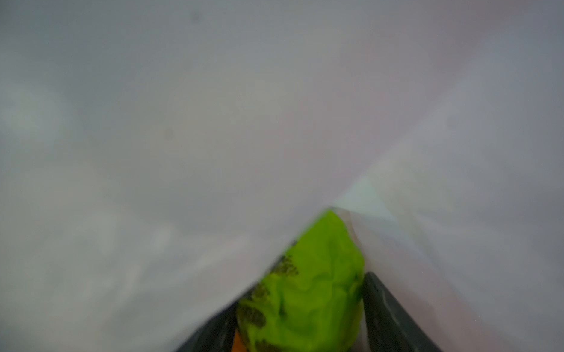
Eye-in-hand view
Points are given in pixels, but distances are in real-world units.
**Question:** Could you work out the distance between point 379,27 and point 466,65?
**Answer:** I'd say 3.3 in.

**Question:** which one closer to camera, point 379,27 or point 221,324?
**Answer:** Point 221,324 is nearer.

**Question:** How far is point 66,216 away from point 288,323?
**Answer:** roughly 8.8 in

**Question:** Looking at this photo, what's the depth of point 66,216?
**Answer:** Roughly 7.6 in.

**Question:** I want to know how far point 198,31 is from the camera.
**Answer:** Close to 9.5 in.

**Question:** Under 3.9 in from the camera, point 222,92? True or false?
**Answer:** false

